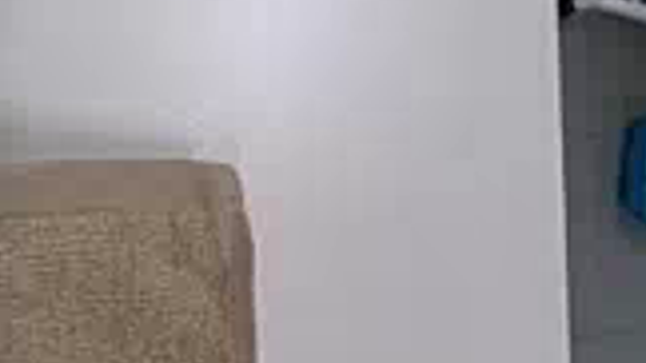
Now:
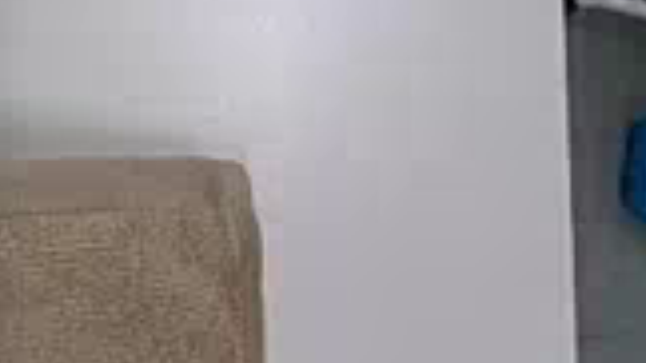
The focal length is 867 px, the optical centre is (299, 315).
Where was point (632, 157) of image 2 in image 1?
[629, 158]
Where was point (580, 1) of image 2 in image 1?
[577, 4]
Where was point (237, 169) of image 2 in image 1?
[228, 173]
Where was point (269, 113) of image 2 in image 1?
[262, 116]
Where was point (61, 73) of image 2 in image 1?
[55, 77]
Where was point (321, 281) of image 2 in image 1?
[314, 283]
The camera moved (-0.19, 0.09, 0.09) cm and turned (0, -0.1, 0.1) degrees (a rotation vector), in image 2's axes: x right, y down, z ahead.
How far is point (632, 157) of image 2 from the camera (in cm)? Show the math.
Match in image 1: (629, 158)
Lens distortion: small
Corrected for the turn = (629, 158) rotated by (0, 0.1, -0.1) degrees = (630, 157)
Shift in x = 630 − 632 = -2 px, too small to triangulate
Depth ≈ 180.2 cm
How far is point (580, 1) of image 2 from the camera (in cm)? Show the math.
Match in image 1: (577, 4)
Lens distortion: small
Corrected for the turn = (577, 4) rotated by (0, 0.1, -0.1) degrees = (578, 3)
Shift in x = 578 − 580 = -2 px, too small to triangulate
Depth ≈ 167.1 cm
